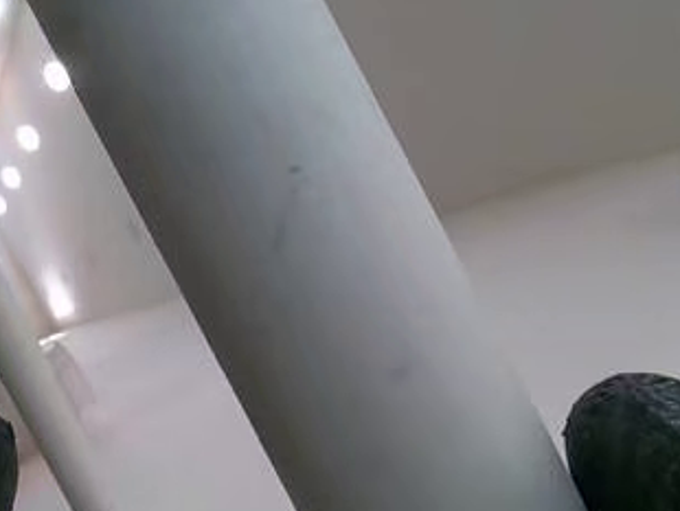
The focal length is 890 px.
Question: How far back from the lens is the surface at column 273, row 25? Say it as you would aloud.
Answer: Seventy-eight millimetres

Question: Compute the norm of the vector from the surface at column 580, row 490 to the white leg @ column 257, row 268. Say it as you would aloud.
Answer: Forty-two millimetres

Question: Camera-to-white leg @ column 257, row 268 range? Say it as you would aloud.
Answer: Seventy-eight millimetres

Question: distance camera the surface at column 580, row 490
Say it as you would aloud.
Answer: Ninety-three millimetres

